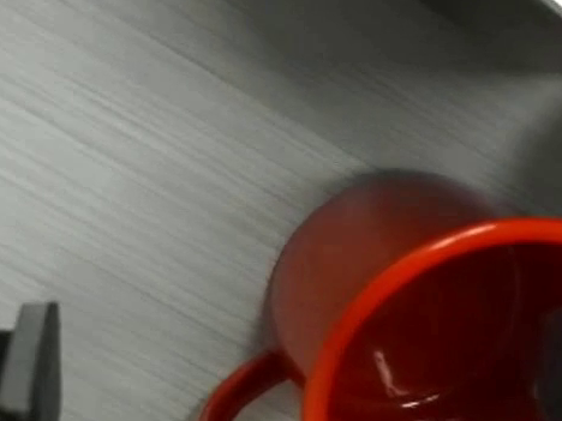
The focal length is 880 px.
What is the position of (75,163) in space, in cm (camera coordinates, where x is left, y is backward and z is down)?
(6.1, -25.5, -1.4)

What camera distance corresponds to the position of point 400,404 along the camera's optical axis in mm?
273

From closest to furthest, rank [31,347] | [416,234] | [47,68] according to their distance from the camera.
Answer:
[31,347] → [416,234] → [47,68]

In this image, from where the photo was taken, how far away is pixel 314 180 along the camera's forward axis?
0.267 m

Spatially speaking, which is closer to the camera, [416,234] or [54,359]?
[54,359]

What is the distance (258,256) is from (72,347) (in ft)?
0.212

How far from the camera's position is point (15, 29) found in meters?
0.244

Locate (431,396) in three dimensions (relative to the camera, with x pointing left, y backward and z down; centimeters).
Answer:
(-4.4, -27.4, 5.6)

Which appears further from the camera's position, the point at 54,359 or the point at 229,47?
the point at 229,47

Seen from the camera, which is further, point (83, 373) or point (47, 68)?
point (83, 373)

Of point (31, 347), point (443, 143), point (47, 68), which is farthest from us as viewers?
point (443, 143)

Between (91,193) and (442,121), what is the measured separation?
105 mm

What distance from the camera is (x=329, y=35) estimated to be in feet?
0.847

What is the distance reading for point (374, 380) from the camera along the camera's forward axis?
0.270m

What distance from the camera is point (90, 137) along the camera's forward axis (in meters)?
0.254

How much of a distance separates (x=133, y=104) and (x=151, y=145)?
0.043 ft

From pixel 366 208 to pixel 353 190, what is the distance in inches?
1.07

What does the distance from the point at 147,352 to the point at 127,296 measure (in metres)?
0.019

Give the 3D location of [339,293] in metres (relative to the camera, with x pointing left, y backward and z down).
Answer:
(-0.012, -0.189, 0.017)

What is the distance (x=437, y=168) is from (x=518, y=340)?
55 mm

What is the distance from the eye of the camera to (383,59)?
26.2 centimetres

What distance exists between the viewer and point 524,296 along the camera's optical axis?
0.269 m

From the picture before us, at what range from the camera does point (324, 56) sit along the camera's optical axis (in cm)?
25.9
